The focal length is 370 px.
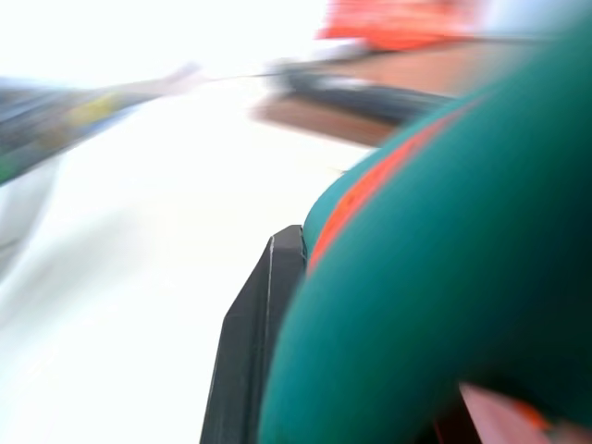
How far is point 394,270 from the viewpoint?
5.5 centimetres

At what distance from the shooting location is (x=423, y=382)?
55mm

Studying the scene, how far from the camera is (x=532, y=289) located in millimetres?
54

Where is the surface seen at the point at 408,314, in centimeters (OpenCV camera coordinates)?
(1.7, 1.4, 5.4)

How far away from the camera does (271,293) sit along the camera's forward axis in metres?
0.07

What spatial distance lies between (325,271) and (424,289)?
0.65 inches

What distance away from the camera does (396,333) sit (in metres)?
0.05

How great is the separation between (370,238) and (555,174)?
2.6 cm

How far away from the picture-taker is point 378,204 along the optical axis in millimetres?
61

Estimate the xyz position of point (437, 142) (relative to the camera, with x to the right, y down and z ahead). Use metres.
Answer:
(0.023, -0.013, 0.058)

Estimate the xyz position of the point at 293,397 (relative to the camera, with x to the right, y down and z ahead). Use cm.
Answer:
(0.0, 2.6, 5.4)

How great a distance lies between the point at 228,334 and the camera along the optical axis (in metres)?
0.06

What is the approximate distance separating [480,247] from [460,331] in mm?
14

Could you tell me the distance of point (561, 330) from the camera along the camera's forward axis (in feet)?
0.20

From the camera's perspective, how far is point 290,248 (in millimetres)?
80

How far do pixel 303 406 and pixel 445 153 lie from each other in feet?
0.14

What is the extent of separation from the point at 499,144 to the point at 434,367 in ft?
0.11
